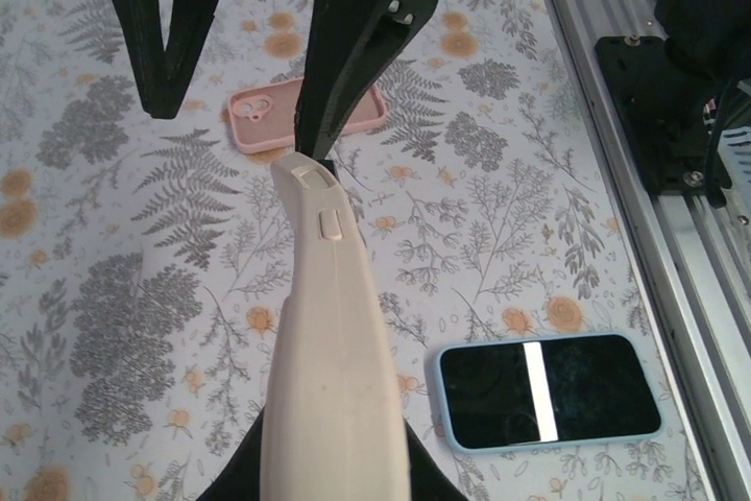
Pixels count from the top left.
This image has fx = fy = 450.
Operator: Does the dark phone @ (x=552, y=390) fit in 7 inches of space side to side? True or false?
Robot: True.
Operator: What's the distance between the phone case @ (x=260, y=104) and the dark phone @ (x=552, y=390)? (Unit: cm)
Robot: 36.7 centimeters.
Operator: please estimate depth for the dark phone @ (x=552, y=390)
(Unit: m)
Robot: 0.322 meters.
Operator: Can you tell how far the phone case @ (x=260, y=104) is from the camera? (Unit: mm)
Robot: 464 millimeters.
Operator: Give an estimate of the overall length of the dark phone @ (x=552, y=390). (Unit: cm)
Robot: 14.8 centimeters.
